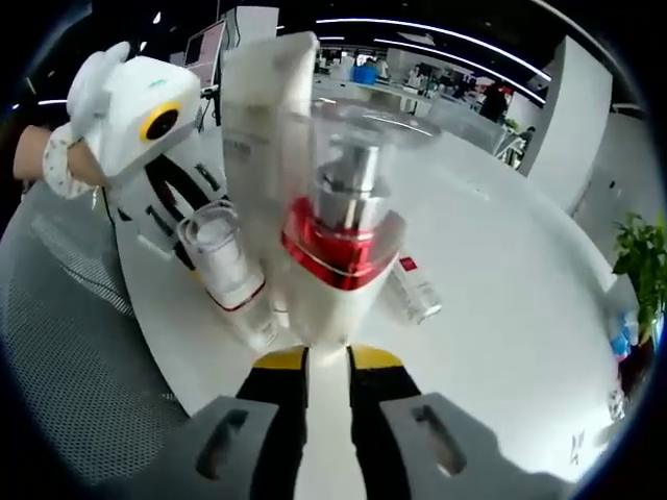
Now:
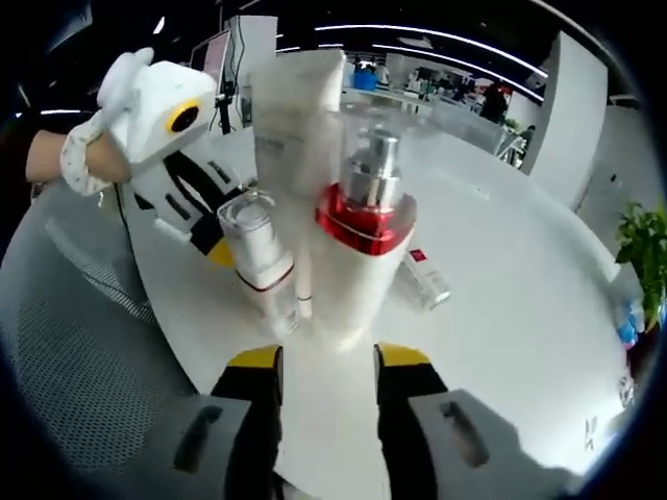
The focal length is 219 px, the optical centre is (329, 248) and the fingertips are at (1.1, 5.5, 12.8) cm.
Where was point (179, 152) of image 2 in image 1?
[163, 156]
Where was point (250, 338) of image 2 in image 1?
[229, 347]
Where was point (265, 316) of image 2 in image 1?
[239, 331]
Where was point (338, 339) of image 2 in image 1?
[319, 354]
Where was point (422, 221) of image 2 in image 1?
[417, 224]
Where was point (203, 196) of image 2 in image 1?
[190, 203]
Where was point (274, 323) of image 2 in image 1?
[249, 338]
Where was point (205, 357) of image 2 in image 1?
[186, 364]
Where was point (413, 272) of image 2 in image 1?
[401, 282]
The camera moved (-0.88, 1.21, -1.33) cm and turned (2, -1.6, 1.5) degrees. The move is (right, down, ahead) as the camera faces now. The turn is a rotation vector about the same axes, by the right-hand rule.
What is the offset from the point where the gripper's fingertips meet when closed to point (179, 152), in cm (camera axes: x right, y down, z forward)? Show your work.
Same point in image 1: (163, 156)
Lens distortion: too large to triangulate
Depth by eye ≈ 13.3 cm
Right of the camera ≈ -12.0 cm
Down from the camera ≈ -7.7 cm
From the fingertips = (right, down, depth) − fingertips = (-12.0, -7.7, 13.3) − (1.1, 5.5, 12.8) = (-13.1, -13.2, 0.5) cm
Between the fingers? no
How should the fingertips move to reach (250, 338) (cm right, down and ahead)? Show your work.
Same point in image 1: (229, 347)
Lens distortion: too large to triangulate
Depth by eye ≈ 16.7 cm
Right of the camera ≈ -6.7 cm
Down from the camera ≈ 7.6 cm
From the fingertips = (right, down, depth) − fingertips = (-6.7, 7.6, 16.7) − (1.1, 5.5, 12.8) = (-7.8, 2.1, 3.9) cm
Between the fingers? no
